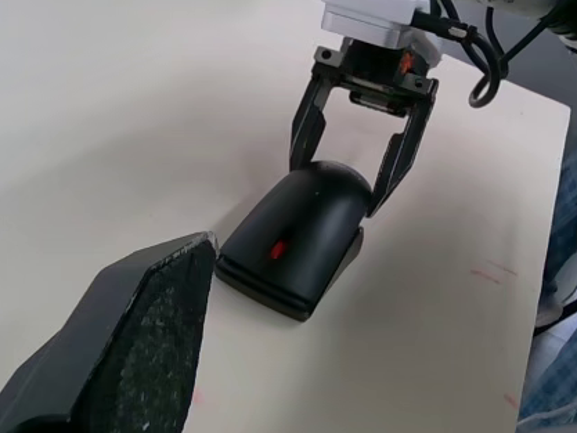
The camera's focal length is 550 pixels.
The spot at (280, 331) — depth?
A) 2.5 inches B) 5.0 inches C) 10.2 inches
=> C
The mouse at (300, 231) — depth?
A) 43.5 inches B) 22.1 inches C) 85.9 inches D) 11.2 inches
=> D
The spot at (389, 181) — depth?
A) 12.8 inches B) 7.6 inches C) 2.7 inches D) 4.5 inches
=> A
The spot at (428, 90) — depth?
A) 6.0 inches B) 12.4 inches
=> B
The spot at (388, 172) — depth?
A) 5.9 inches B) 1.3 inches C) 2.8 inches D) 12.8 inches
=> D
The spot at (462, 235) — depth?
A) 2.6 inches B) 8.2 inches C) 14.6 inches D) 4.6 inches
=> C
